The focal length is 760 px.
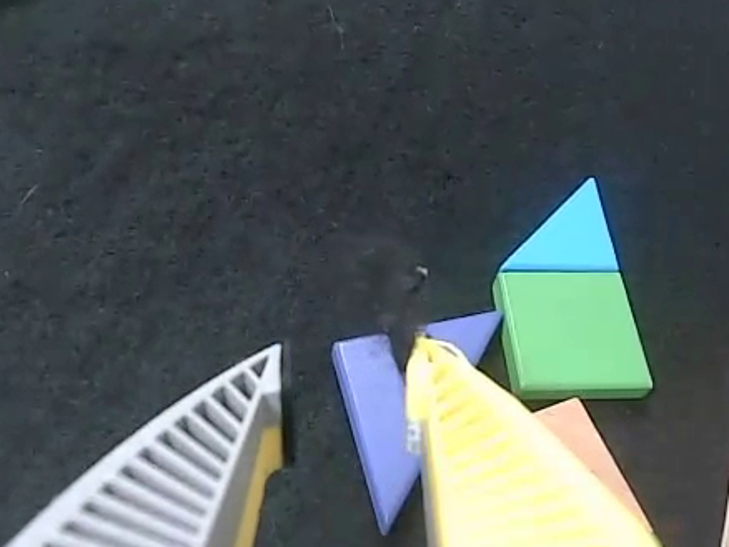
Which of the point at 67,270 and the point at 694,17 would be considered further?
the point at 694,17

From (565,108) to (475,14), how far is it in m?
0.05

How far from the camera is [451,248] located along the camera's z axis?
0.715 feet

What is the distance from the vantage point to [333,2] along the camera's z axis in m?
0.27

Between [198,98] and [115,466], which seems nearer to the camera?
[115,466]

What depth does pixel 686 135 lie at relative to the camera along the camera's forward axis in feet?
0.82

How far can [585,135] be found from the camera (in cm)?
24.5

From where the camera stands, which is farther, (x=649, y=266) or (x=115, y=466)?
(x=649, y=266)

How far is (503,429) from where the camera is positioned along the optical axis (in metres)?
0.10

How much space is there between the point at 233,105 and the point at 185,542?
170mm

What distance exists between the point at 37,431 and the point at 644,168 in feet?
0.62

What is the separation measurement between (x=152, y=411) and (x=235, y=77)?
4.53 inches

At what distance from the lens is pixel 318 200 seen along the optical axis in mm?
222

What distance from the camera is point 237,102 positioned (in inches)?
9.38

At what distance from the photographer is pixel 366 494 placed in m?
0.18

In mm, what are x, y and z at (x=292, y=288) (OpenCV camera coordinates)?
(-20, 4, 206)

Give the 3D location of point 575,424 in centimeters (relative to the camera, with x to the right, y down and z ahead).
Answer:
(5.0, 3.6, 18.5)

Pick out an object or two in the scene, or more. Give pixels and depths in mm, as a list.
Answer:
- small purple triangle (373,426): 180 mm
